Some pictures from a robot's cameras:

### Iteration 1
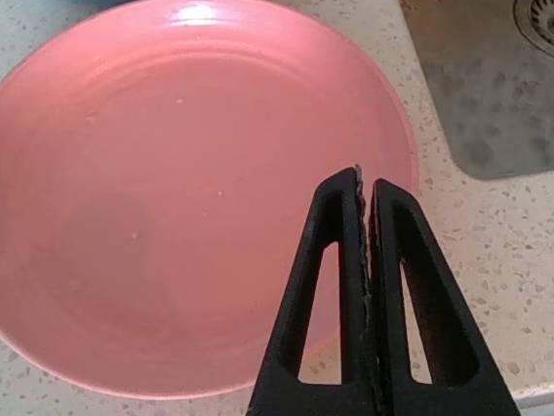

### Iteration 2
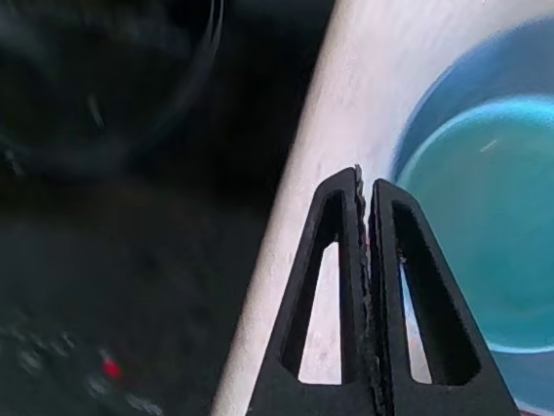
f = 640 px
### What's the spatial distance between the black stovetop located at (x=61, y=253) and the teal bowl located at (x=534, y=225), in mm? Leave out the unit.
269

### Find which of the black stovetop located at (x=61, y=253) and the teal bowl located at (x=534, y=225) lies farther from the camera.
black stovetop

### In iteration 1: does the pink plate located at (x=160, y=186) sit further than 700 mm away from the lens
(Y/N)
N

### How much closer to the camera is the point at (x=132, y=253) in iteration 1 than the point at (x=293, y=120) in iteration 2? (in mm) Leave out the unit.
72

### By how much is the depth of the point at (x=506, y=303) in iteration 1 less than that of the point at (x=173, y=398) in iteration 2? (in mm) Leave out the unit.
84

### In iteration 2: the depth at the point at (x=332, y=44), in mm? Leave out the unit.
364

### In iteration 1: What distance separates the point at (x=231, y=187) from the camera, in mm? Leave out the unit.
305

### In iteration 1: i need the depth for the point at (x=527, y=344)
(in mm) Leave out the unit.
271

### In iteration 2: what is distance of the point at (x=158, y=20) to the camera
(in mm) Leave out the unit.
384

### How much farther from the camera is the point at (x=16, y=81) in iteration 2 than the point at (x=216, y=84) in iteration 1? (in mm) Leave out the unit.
71

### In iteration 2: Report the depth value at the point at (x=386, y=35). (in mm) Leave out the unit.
357

